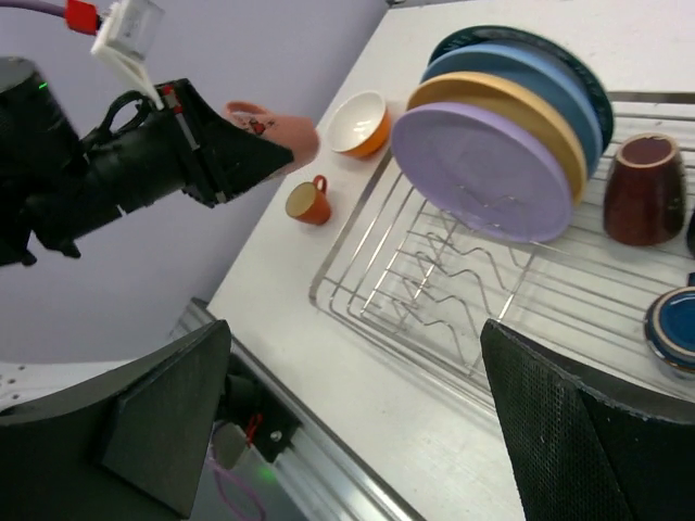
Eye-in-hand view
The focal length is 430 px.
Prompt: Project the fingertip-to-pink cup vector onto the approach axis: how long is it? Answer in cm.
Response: approximately 29 cm

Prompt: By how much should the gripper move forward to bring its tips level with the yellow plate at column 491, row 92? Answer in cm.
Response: approximately 26 cm

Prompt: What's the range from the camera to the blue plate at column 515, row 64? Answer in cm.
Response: approximately 35 cm

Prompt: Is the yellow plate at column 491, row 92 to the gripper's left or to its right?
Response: right

